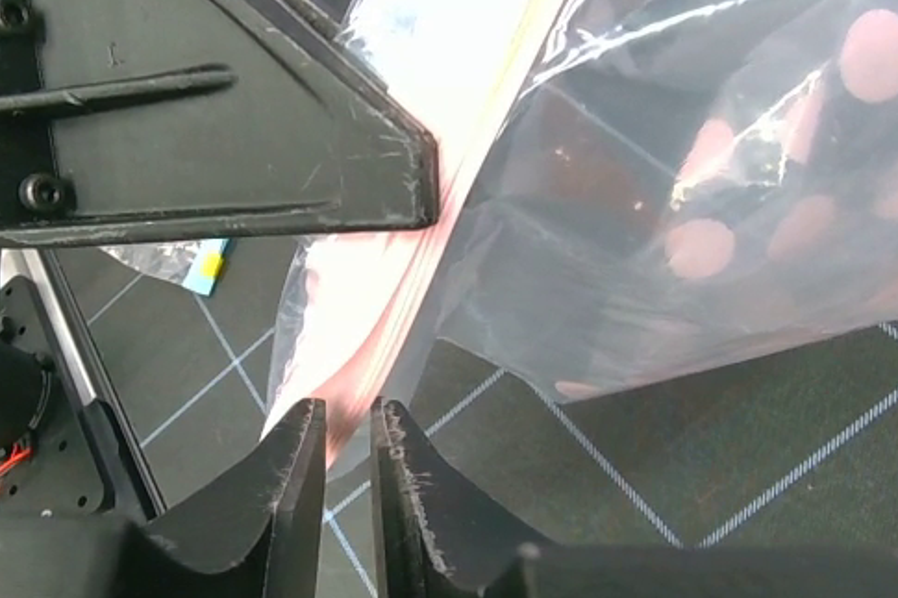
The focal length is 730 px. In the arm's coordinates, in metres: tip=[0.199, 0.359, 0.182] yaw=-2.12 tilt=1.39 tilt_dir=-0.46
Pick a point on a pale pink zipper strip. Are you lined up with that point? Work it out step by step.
Pale pink zipper strip: at (495, 113)
Spot straight below the gripper: (344, 421)
Error right in the image ≈ 0.049 m
Error up in the image ≈ 0.017 m
Image right, in the arm's axes = (cos(yaw), sin(yaw)) = (cos(-2.12), sin(-2.12)) = (-0.522, -0.853)
Image up, in the arm's axes = (-sin(yaw), cos(yaw)) = (0.853, -0.522)
Move = error right × image right + error up × image up = 0.049 × (-0.522, -0.853) + 0.017 × (0.853, -0.522) = (-0.011, -0.051) m
Goal = tip + move = (0.199, 0.359) + (-0.011, -0.051) = (0.188, 0.308) m
Distance to move = √((-0.011)² + (-0.051)²) = 0.052 m
Lined up (within 0.02 m)? 0.052 ≥ 0.02, so no
